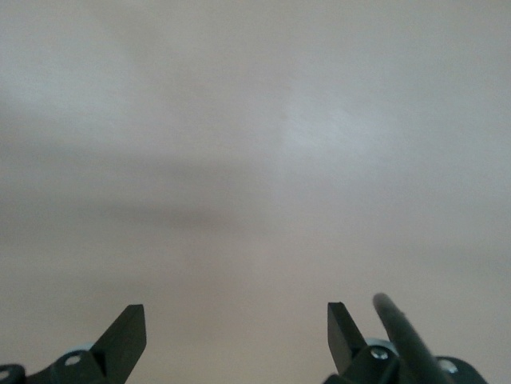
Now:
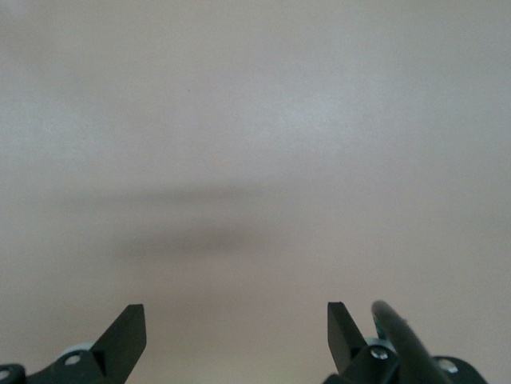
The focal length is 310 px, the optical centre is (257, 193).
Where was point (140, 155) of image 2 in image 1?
[235, 174]
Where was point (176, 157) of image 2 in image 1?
[275, 183]
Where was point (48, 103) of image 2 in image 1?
[145, 99]
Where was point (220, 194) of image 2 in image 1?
[314, 230]
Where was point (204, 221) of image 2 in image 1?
[290, 255]
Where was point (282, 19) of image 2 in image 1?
[419, 57]
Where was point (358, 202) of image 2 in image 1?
[454, 263]
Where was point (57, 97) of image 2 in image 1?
[157, 94]
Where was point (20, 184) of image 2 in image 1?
[95, 181]
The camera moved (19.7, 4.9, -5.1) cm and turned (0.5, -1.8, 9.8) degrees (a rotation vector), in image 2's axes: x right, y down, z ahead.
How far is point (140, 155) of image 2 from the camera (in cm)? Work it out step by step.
Same point in image 1: (235, 174)
Lens distortion: small
With the camera's turn undone = (235, 174) rotated by (-0.5, 1.8, -9.8) degrees = (242, 180)
Disparity in x = 242 − 140 = 102 px
Pixels from centre = 242 − 257 = -15 px
Depth = (focal length × move right − pixels from centre × move ahead) / disparity = (310 × 19.7 − (-15) × (-5.1)) / 102 = (6107 − 76.5) / 102 = 6030.5 / 102 = 59.1 cm
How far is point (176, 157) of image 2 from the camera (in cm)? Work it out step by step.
Same point in image 1: (275, 183)
Lens distortion: small
With the camera's turn undone = (275, 183) rotated by (-0.5, 1.8, -9.8) degrees = (283, 182)
Disparity in x = 283 − 176 = 107 px
Pixels from centre = 283 − 257 = 26 px
Depth = (focal length × move right − pixels from centre × move ahead) / disparity = (310 × 19.7 − 26 × (-5.1)) / 107 = (6107 − (-132.6)) / 107 = 6239.6 / 107 = 58.3 cm
